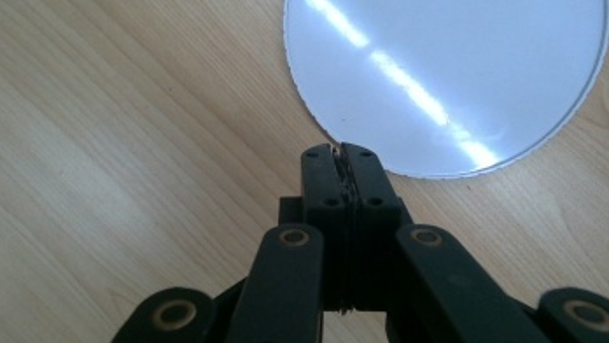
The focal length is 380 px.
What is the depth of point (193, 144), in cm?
23.1
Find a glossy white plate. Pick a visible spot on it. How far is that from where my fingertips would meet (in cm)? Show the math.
Where the fingertips would meet: pixel (334, 175), depth ~ 11.2 cm
Glossy white plate: pixel (447, 35), depth ~ 20.6 cm
Ahead = object depth - fingertip depth = 20.6 - 11.2 = 9.4 cm
Right of the fingertips ~ 6.9 cm
Down from the fingertips ~ -7.1 cm
Distance = sqrt(ahead**2 + right**2 + down**2) = sqrt(9.4**2 + 6.9**2 + (-7.1)**2) = 13.7 cm
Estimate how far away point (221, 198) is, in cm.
23.2
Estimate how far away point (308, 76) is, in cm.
21.1
